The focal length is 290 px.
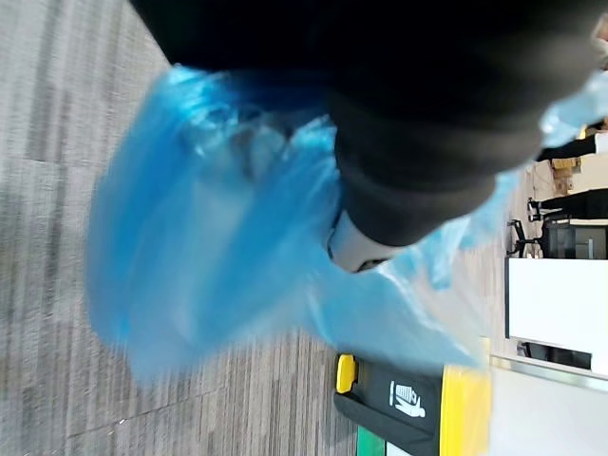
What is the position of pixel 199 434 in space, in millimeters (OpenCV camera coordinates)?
(-261, 456, 664)

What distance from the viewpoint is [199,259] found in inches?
4.90

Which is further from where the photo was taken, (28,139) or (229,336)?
(28,139)

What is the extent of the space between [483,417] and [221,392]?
772 millimetres

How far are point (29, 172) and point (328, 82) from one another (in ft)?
1.98

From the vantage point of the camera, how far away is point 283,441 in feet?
2.79

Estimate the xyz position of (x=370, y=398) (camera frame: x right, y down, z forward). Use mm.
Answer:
(178, 499, 891)

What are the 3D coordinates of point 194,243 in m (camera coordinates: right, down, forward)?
(-0.050, 0.003, 0.121)

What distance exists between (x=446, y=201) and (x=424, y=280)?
0.353ft

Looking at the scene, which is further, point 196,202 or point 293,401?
point 293,401

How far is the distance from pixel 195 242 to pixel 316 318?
7.9 cm

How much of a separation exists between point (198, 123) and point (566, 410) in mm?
1181

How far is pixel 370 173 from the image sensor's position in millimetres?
66

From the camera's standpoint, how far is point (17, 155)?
17.70 inches

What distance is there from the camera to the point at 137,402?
570 millimetres

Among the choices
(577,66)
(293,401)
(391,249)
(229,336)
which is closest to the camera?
(577,66)

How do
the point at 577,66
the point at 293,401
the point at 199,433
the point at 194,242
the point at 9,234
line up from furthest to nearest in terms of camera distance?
the point at 293,401 → the point at 199,433 → the point at 9,234 → the point at 194,242 → the point at 577,66

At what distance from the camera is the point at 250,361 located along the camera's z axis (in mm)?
774

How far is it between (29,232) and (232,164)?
0.55 meters

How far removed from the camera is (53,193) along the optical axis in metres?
0.48

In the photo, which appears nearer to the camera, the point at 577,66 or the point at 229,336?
the point at 577,66

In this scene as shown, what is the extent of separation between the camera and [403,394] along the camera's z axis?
2.673ft

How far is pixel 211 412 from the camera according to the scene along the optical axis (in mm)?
686
